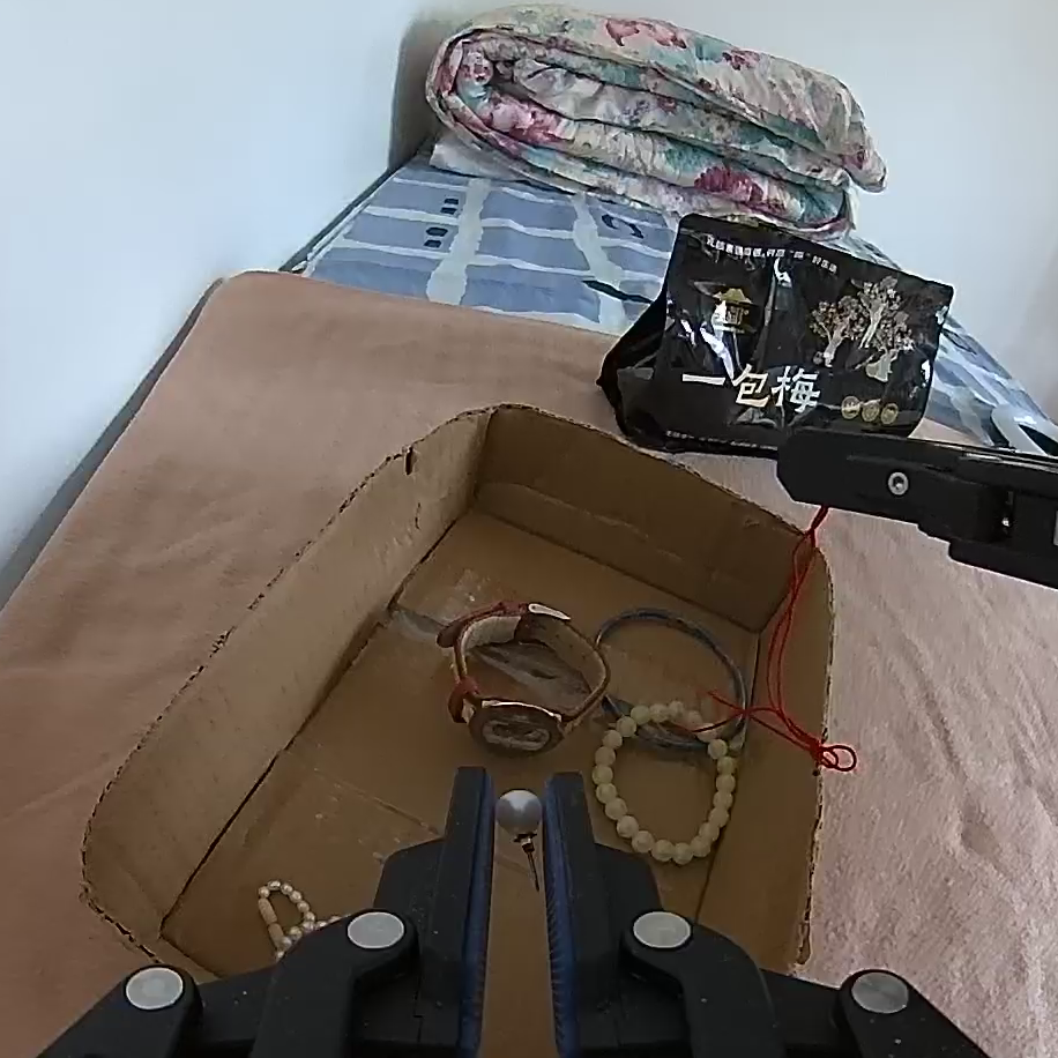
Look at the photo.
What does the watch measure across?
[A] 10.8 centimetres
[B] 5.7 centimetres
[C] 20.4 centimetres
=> B
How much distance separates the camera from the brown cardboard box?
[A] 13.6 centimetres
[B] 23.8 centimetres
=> B
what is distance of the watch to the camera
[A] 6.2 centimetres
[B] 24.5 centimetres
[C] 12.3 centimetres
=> B
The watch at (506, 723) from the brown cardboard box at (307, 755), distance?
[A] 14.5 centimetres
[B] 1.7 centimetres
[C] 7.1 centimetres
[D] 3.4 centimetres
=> C
